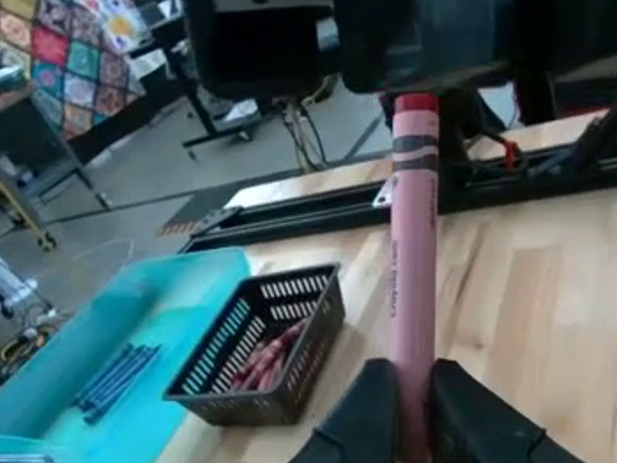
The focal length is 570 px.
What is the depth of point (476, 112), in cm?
59.4
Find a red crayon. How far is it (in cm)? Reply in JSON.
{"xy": [418, 106], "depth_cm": 10.2}
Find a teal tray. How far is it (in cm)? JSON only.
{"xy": [158, 306], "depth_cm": 68.9}
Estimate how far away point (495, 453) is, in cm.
7.0
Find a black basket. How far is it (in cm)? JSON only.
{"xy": [283, 297], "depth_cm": 54.9}
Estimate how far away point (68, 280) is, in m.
3.415
